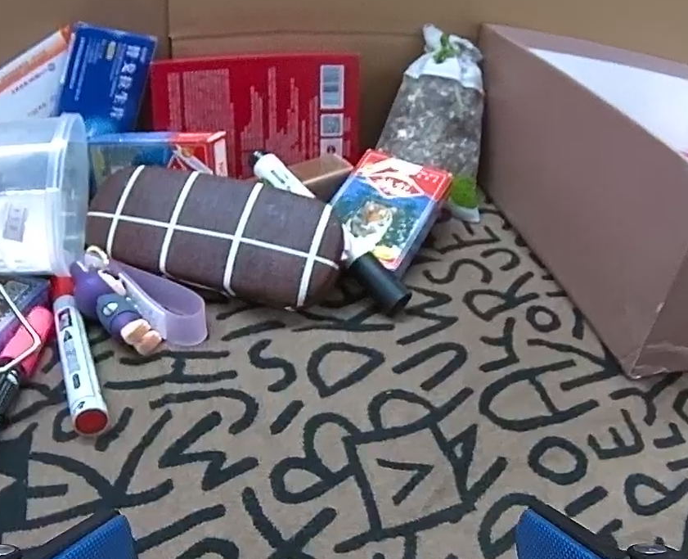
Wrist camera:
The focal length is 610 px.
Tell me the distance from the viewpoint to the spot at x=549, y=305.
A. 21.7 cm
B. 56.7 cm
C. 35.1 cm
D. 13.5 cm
C
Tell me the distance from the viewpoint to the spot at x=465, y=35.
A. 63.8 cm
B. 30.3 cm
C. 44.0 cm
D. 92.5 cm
C
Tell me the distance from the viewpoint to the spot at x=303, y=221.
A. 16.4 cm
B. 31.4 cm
B
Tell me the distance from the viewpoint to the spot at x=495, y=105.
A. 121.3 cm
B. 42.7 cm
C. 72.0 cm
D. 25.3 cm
B
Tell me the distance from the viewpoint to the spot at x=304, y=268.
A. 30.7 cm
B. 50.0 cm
A
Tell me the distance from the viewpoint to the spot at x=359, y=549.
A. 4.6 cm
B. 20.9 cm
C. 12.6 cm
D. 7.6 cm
B
